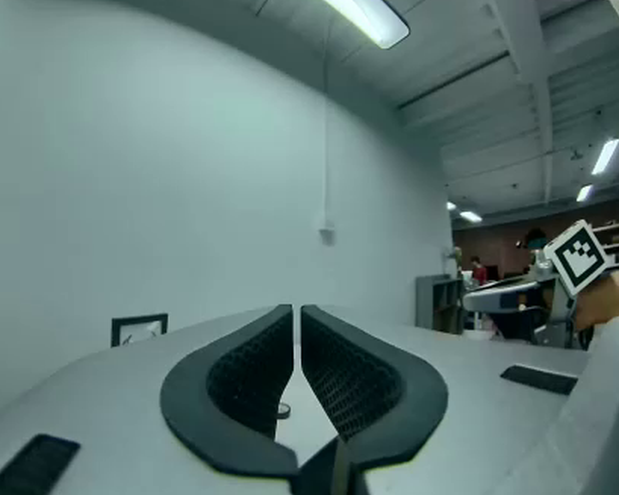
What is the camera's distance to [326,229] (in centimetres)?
118.6

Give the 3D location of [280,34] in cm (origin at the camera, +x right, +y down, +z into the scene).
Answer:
(-16.8, -137.5, 106.9)

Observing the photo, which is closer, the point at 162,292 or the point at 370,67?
the point at 162,292

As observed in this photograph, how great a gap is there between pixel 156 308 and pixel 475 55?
8.032 ft

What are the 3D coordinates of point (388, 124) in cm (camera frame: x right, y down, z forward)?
(69.7, -101.8, 172.0)

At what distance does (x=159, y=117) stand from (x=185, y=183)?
0.304 metres

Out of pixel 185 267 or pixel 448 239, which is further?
pixel 448 239

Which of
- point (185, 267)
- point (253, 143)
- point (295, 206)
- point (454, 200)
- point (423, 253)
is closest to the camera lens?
point (185, 267)

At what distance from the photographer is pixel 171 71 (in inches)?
27.57

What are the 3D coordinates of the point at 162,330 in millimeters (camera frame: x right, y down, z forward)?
(-372, 233, 532)

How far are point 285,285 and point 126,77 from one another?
1145 millimetres

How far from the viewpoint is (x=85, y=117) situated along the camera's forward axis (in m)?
0.518

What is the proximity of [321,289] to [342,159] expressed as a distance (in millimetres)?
780

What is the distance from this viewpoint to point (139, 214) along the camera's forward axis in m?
0.680

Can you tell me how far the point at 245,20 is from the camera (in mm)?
915

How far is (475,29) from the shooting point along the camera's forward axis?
914mm

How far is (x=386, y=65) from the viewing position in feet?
4.518

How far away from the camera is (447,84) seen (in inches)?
57.70

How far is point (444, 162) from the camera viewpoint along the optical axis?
279.2 cm

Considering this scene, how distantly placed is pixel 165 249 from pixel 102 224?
239mm

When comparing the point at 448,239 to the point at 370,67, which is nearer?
the point at 370,67

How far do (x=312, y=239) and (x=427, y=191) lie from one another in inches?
60.79

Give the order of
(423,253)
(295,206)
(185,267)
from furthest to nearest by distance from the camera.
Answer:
(423,253) > (295,206) > (185,267)
